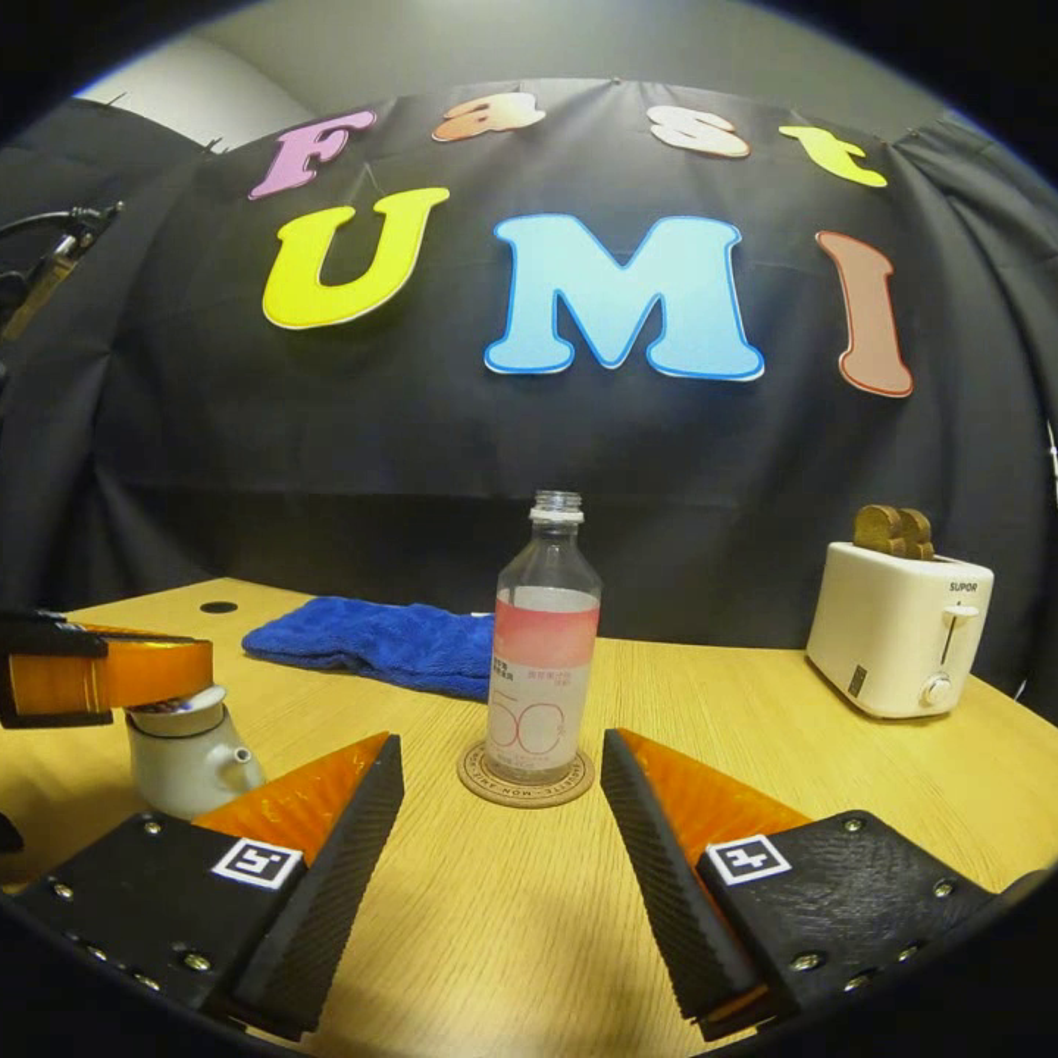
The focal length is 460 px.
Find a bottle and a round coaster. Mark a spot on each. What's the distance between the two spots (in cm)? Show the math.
Bottle: at (545, 582), depth ≈ 24.2 cm
Round coaster: at (492, 788), depth ≈ 24.9 cm
Gap across the image ≈ 15.0 cm
Depth gap = 24.9 - 24.2 = 0.7 cm
Total distance = √(gap across the image² + depth gap²) = √(15.0² + 0.7²) = 15.0 cm
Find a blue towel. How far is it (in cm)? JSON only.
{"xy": [415, 648], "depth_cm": 43.7}
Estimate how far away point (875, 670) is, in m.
0.29
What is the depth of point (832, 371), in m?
0.45
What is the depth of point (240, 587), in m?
0.71
